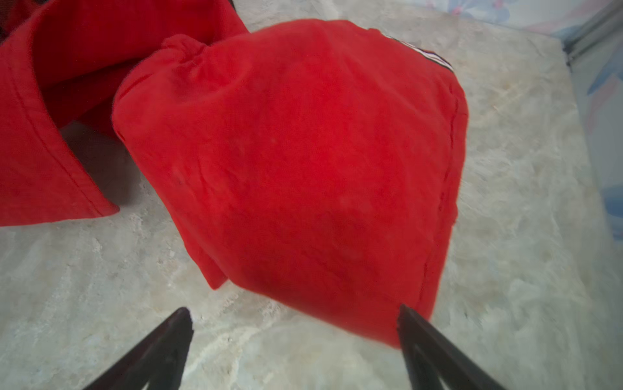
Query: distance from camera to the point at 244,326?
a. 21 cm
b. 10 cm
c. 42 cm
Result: a
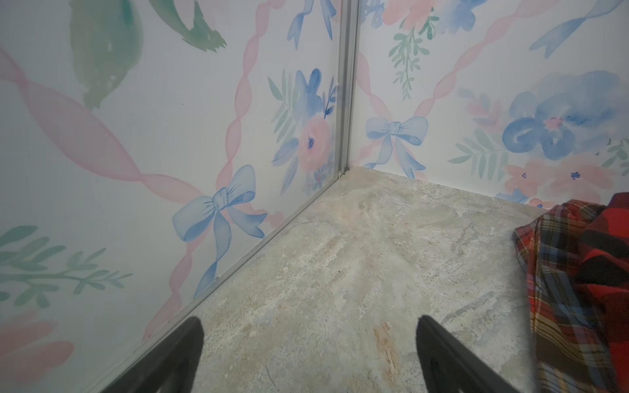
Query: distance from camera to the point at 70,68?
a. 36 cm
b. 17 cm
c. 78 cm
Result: b
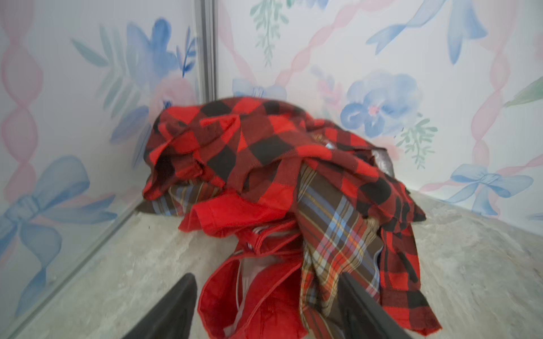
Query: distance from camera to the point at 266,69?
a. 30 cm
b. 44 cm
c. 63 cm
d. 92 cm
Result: b
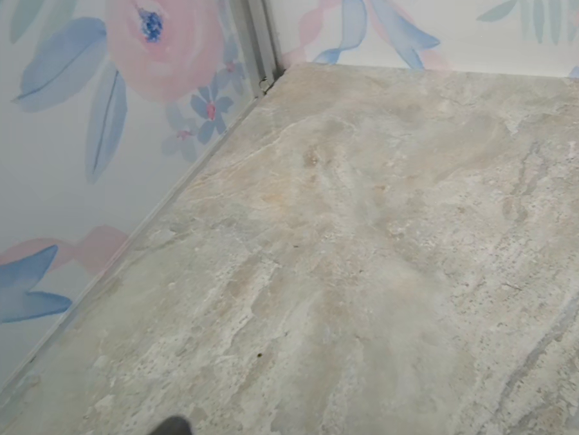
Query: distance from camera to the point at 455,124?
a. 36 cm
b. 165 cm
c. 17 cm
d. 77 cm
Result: a
